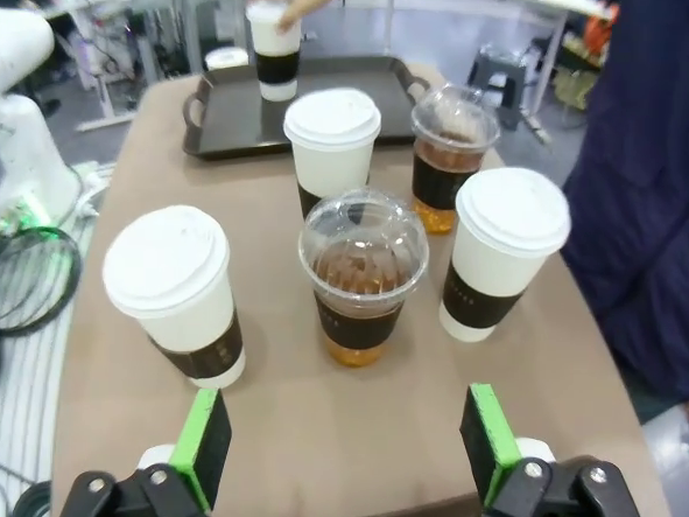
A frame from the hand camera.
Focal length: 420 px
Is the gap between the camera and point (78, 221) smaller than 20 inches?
No.

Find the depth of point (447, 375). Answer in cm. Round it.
38 centimetres.

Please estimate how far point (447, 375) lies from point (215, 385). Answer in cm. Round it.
22 centimetres.

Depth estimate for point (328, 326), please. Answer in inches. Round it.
13 inches.

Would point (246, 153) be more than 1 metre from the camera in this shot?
No.

